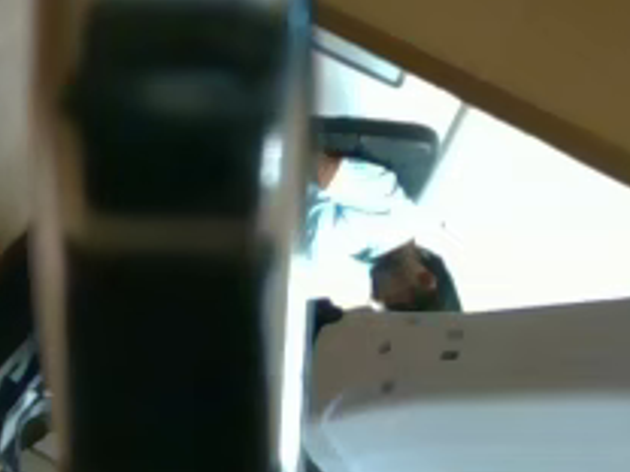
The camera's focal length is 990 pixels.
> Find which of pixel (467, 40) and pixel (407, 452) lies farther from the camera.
pixel (467, 40)
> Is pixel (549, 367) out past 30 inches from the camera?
nope
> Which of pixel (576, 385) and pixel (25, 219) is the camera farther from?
pixel (25, 219)
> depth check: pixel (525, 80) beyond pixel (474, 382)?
yep
